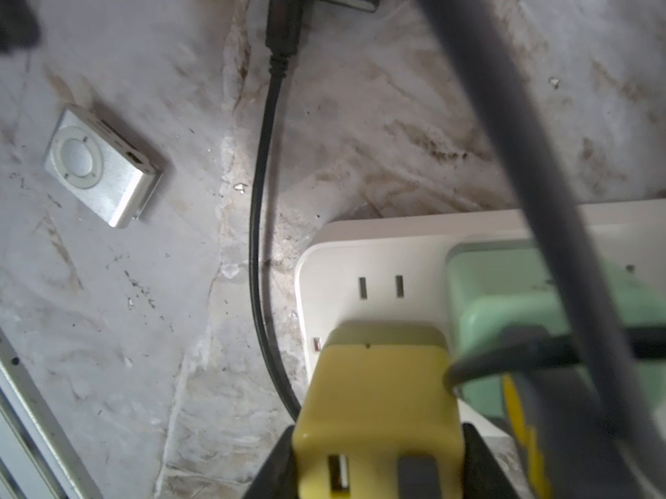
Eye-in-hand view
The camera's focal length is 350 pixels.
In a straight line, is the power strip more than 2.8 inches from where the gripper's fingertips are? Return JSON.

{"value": false}

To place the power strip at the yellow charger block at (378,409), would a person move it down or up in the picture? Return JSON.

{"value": "down"}

